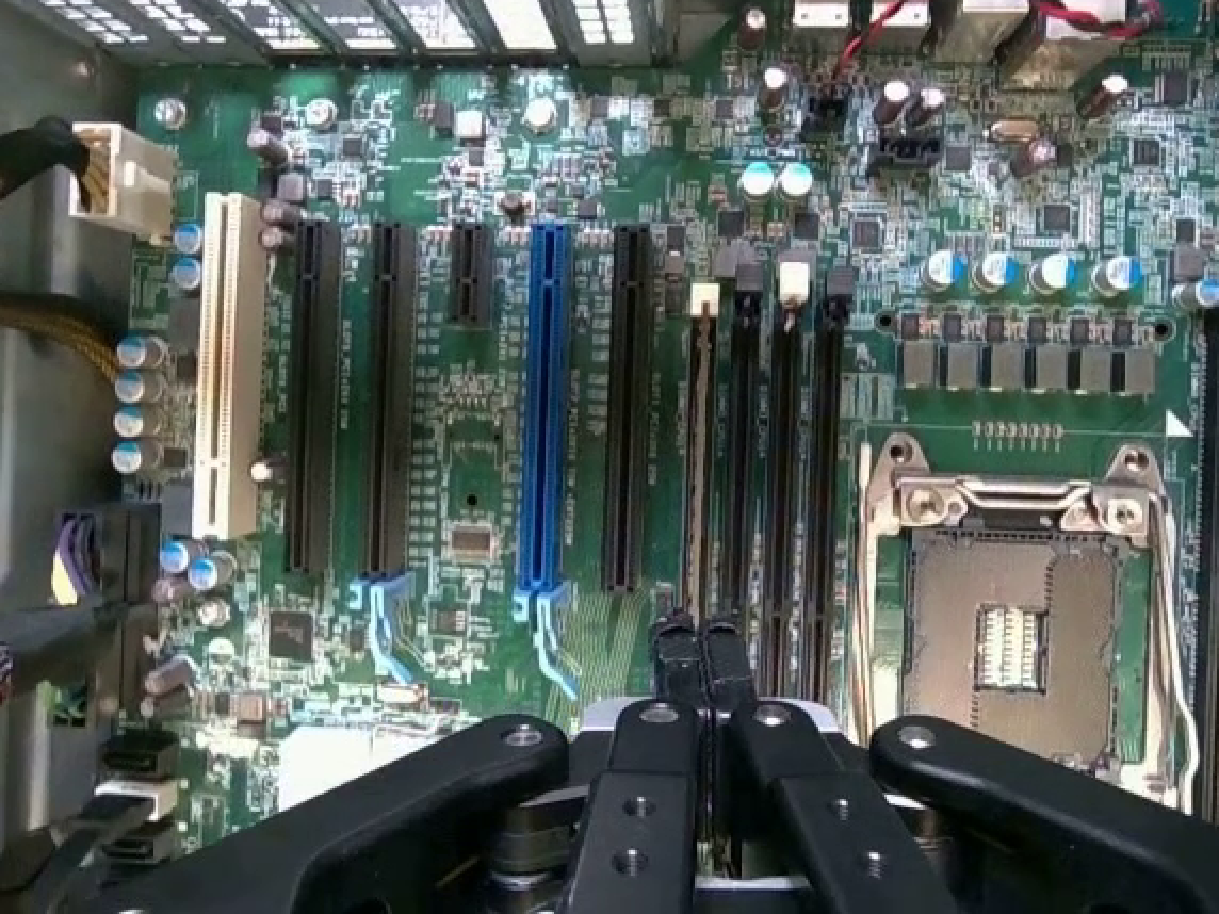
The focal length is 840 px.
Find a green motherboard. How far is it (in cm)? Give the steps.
Position in the image: (983, 606)
Edges: (263, 426), (1200, 383)
Size in the image = sqrt((1200 - 263)^2 + (426 - 383)^2) = 938 px
Real size ≈ 23.6 cm
Distance = focal length * real size / size in the image = 840 * 23.6 / 938 = 21.1 cm
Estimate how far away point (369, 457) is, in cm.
21.2
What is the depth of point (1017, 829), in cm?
8.9
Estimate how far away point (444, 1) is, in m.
0.188
